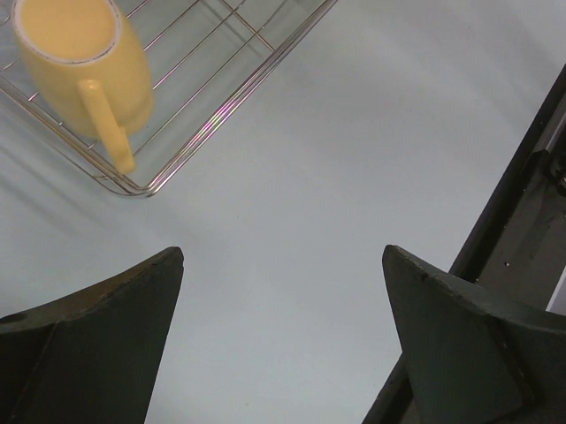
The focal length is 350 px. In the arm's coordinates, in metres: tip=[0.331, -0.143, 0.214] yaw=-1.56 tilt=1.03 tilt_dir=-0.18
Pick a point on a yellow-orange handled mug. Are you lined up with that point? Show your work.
Yellow-orange handled mug: at (85, 61)
Going straight down, the gripper lands at: (223, 257)
Offset right in the picture: about -0.099 m
Offset up in the picture: about 0.116 m
Picture right, in the arm's axes = (cos(yaw), sin(yaw)) = (cos(-1.56), sin(-1.56)) = (0.011, -1.000)
Picture up, in the arm's axes = (-sin(yaw), cos(yaw)) = (1.000, 0.011)
Move = offset right * picture right + offset up * picture up = -0.099 * (0.011, -1.000) + 0.116 * (1.000, 0.011) = (0.115, 0.100) m
New position = tip + move = (0.331, -0.143) + (0.115, 0.100) = (0.446, -0.043) m
Length of the move = sqrt(0.115^2 + 0.100^2) = 0.152 m
Lined up (within 0.02 m)? 0.152 >= 0.02, so no
